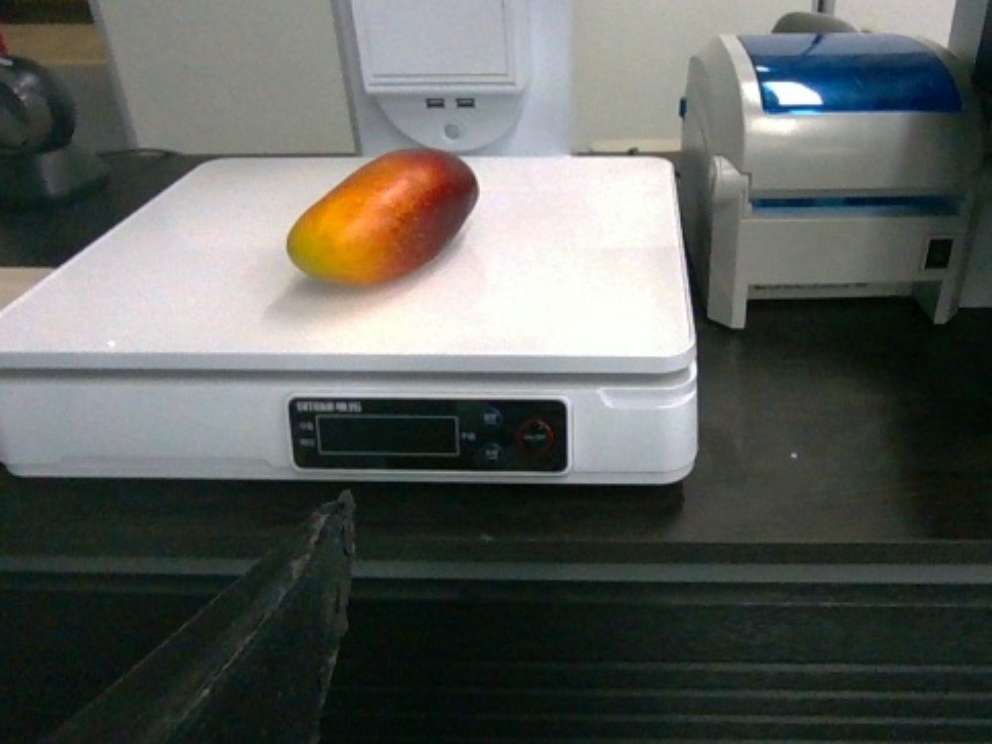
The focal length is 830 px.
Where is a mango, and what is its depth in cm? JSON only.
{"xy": [396, 212], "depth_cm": 42.0}
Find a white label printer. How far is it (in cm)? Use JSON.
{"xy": [833, 146], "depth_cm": 51.3}
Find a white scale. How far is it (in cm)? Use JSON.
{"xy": [87, 386], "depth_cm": 39.4}
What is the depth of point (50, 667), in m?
0.449
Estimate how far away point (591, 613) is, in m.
0.425
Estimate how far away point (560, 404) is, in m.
0.388
